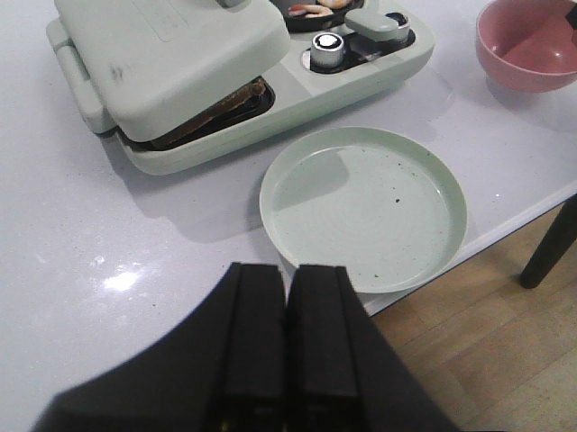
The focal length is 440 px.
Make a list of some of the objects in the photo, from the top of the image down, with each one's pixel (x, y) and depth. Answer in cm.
- black pan: [293, 23]; 47.8 cm
- pink bowl: [522, 45]; 52.6 cm
- light green plate: [378, 204]; 41.3 cm

